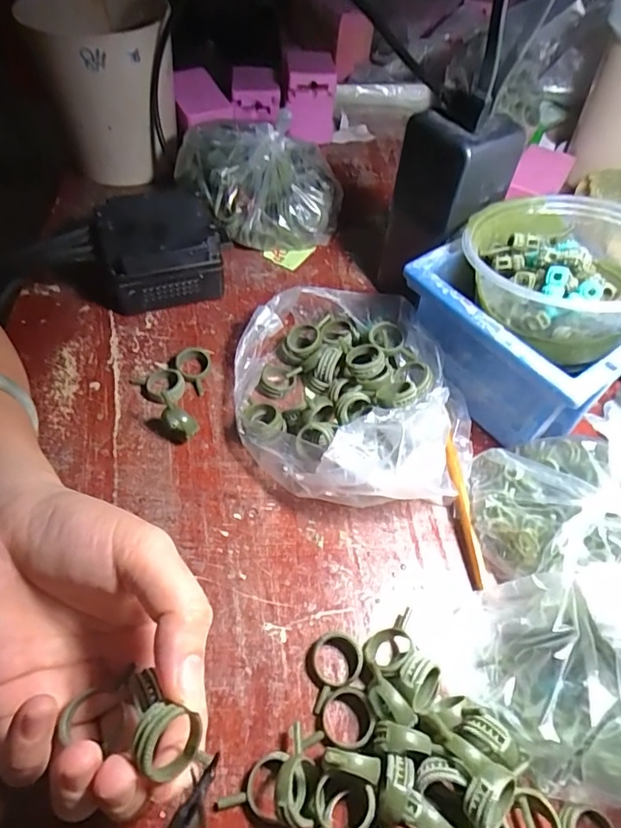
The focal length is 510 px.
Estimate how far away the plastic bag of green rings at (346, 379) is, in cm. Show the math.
Edge pixels: (233, 406), (466, 406)
Actual size ≈ 14.2 cm
Size in pixels = 466 − 233 = 233 px
Distance from the camera = focal length × actual size ÷ size in pixels = 510 × 14.2 ÷ 233 = 31.1 cm
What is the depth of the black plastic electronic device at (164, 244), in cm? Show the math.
Edge pixels: (95, 261), (220, 238)
Actual size ≈ 9.3 cm
Size in pixels = √((220 − 95)² + (261 − 238)²) = 127 px
Distance from the camera = focal length × actual size ÷ size in pixels = 510 × 9.3 ÷ 127 = 37.3 cm
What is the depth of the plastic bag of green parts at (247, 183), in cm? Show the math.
Edge pixels: (176, 181), (338, 181)
Actual size ≈ 13.4 cm
Size in pixels = 338 − 176 = 162 px
Distance from the camera = focal length × actual size ÷ size in pixels = 510 × 13.4 ÷ 162 = 42.2 cm
